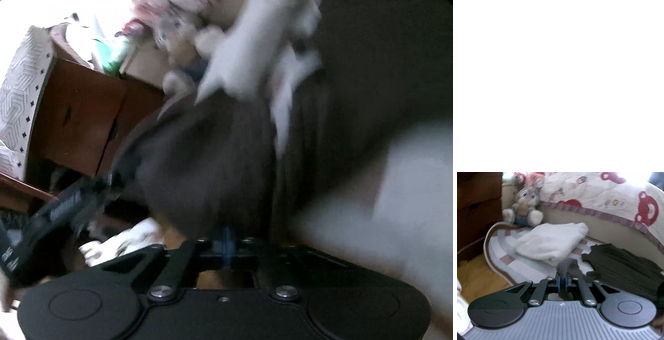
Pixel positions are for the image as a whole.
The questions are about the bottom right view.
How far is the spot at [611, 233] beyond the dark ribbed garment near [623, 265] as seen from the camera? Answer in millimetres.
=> 161
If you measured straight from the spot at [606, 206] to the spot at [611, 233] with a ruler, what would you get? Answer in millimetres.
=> 192
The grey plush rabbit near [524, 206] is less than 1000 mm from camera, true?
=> Yes.
